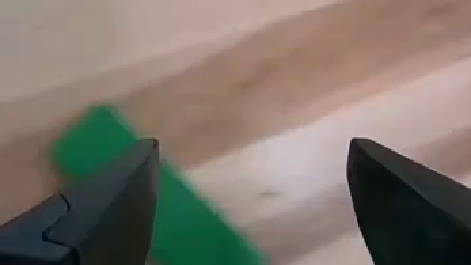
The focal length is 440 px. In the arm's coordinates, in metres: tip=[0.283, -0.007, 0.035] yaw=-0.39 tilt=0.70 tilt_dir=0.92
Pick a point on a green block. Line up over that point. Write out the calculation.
Green block: pixel (168, 216)
Going straight down, the gripper lands at: (214, 184)
Gap right in the image ≈ -0.017 m
Gap up in the image ≈ -0.011 m
Image right, in the arm's axes = (cos(yaw), sin(yaw)) = (cos(-0.39), sin(-0.39)) = (0.925, -0.380)
Image up, in the arm's axes = (-sin(yaw), cos(yaw)) = (0.380, 0.925)
Move = gap right × image right + gap up × image up = -0.017 × (0.925, -0.380) + (-0.011) × (0.380, 0.925) = (-0.020, -0.004) m
New position = tip + move = (0.283, -0.007) + (-0.020, -0.004) = (0.263, -0.011) m
Length of the move = √((-0.020)² + (-0.004)²) = 0.02040 m
Already lined up (within 0.02 m)? 0.02040 ≥ 0.02, so no
